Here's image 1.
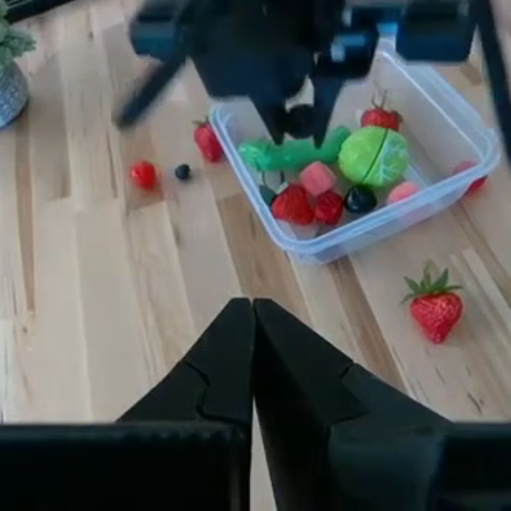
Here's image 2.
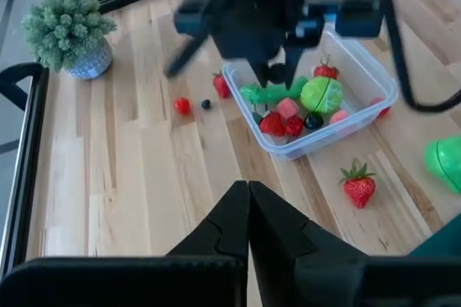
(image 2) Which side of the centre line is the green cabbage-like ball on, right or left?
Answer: Right.
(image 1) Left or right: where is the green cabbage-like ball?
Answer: Right.
